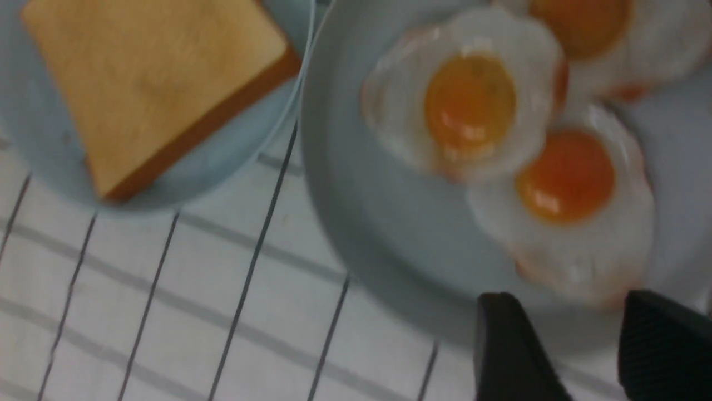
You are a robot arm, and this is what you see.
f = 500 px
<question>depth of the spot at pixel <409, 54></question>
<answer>9.2 inches</answer>
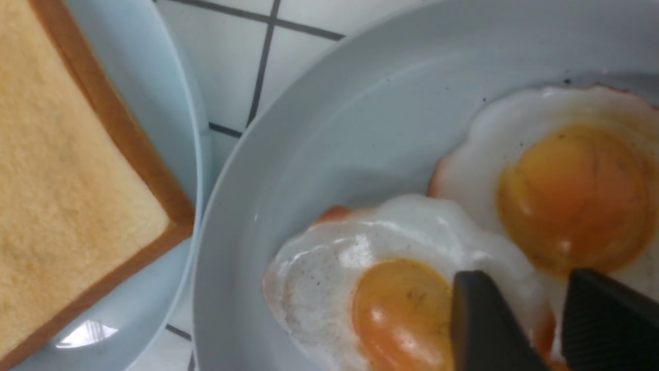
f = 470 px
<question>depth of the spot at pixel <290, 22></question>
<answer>6.1 inches</answer>
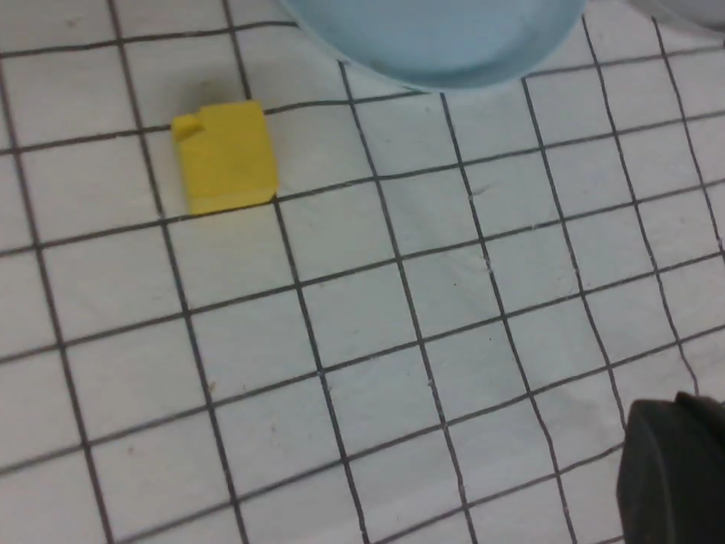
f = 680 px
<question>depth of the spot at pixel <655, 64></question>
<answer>15.2 inches</answer>
